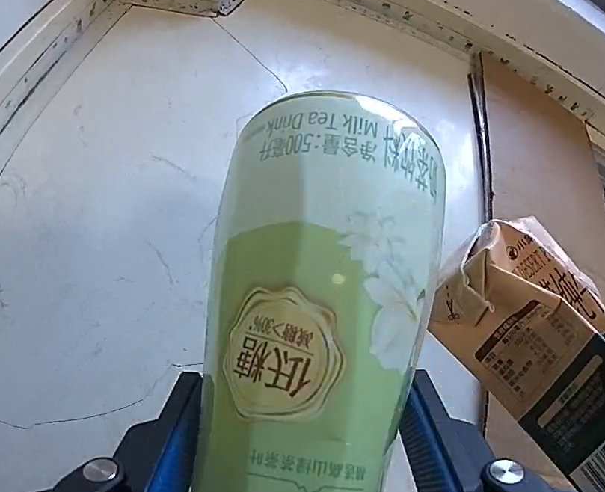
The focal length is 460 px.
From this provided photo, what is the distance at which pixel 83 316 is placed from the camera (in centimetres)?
20.8

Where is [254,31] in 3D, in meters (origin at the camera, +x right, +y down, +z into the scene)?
(-0.040, -0.182, 0.360)

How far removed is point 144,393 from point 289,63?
0.892 ft

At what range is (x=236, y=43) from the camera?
1.132ft

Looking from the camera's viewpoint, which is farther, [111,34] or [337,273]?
[111,34]

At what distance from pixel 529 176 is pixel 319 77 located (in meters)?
0.198

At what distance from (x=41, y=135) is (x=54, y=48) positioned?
0.248 ft

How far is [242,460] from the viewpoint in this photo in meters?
0.082

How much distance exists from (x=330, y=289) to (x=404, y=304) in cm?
1.8

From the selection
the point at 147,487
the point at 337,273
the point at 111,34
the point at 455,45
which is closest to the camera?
the point at 147,487

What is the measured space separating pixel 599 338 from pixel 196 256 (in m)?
0.196

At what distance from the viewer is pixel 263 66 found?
0.338m

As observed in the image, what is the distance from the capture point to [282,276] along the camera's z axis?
3.68 inches

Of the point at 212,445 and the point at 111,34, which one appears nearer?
the point at 212,445

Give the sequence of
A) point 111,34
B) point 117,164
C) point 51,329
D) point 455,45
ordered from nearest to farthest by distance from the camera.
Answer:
point 51,329 < point 117,164 < point 111,34 < point 455,45

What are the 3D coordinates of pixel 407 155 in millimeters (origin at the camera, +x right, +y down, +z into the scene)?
(26, -23, 111)

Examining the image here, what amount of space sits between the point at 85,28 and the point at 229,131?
0.156m

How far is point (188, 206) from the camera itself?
257 mm

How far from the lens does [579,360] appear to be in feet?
0.381

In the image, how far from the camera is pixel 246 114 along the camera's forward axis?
307mm

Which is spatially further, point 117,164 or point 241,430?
point 117,164

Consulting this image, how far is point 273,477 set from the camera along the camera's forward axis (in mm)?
79

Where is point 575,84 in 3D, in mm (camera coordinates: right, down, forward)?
(325, -197, 456)
